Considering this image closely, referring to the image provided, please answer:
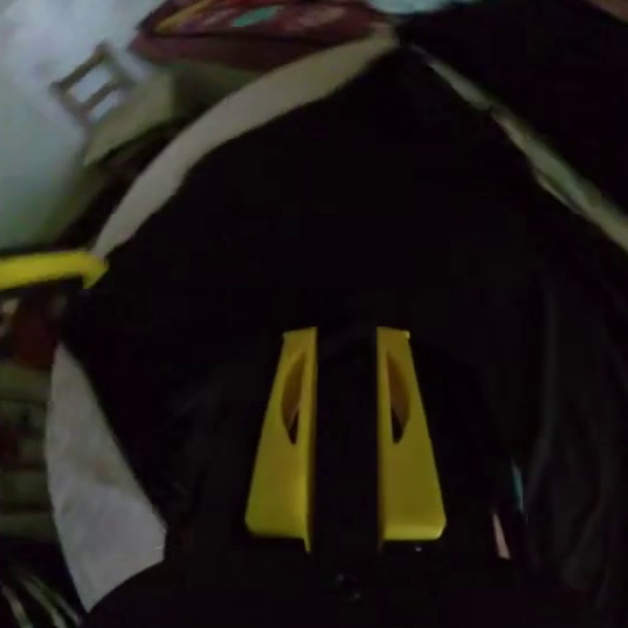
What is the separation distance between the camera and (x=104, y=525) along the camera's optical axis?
293 millimetres

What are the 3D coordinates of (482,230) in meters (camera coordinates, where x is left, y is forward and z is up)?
(-0.175, 0.309, 0.090)

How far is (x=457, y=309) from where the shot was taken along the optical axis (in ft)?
0.93

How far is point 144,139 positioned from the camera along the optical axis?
4.743 ft

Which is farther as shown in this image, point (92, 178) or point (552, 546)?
point (92, 178)

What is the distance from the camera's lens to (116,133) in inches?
54.11

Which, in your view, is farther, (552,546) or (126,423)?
(126,423)

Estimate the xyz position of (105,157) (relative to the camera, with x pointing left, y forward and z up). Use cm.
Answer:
(108.2, 141.2, 81.5)

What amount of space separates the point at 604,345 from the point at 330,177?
355mm

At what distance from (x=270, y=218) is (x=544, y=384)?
336 millimetres

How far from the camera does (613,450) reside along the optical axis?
0.653ft

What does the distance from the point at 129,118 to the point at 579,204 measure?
189.5cm

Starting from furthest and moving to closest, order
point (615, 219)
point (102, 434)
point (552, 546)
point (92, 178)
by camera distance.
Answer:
point (92, 178) > point (102, 434) > point (615, 219) > point (552, 546)

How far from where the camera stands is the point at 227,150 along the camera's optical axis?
0.45 meters

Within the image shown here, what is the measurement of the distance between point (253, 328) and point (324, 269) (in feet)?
0.30

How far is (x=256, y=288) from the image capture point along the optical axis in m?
0.34

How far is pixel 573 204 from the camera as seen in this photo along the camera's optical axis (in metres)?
0.29

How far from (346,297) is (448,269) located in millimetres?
105

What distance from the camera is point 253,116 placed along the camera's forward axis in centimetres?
49.2

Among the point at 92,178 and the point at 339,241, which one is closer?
the point at 339,241

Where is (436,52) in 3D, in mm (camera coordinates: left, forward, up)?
(-148, 328, 342)

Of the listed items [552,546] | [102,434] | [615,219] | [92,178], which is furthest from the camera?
[92,178]

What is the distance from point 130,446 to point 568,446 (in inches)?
17.24
